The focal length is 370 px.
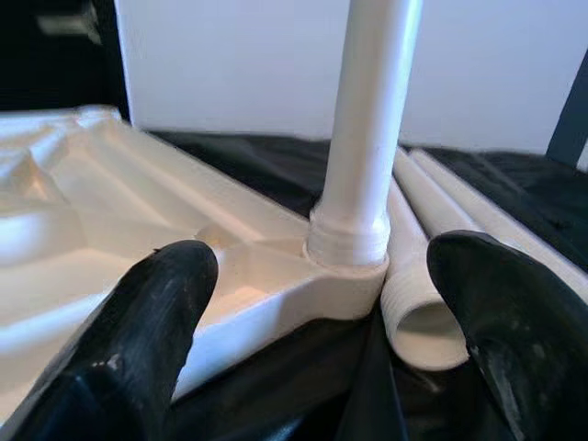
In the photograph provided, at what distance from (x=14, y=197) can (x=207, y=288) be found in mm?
246

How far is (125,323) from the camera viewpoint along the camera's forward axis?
0.061 m

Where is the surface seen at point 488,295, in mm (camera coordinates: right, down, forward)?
(40, 17, 76)

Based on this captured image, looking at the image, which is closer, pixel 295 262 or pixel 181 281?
pixel 181 281

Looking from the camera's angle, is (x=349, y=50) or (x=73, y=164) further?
(x=73, y=164)

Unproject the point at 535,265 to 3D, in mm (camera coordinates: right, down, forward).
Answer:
(47, 10, 71)

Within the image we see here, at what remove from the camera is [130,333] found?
0.199ft

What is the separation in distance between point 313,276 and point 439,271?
0.095m

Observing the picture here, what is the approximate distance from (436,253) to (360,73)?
0.104 m

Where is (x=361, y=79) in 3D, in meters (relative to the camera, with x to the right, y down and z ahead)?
(0.032, -0.062, 0.172)

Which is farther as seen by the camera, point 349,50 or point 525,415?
point 349,50

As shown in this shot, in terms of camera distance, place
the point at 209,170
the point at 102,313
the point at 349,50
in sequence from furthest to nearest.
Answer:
the point at 209,170
the point at 349,50
the point at 102,313

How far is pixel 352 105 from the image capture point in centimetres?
17.8

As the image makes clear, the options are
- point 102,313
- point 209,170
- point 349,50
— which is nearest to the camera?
point 102,313

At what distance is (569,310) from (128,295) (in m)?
0.077

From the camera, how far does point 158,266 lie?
0.076 m

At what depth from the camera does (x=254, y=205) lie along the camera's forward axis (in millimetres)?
258

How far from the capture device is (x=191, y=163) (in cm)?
35.3

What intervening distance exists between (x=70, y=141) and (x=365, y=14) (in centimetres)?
37.0

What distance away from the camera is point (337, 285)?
0.188 meters

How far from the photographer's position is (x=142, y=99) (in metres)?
0.670

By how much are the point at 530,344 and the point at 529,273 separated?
0.043 ft

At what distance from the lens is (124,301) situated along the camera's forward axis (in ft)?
0.214
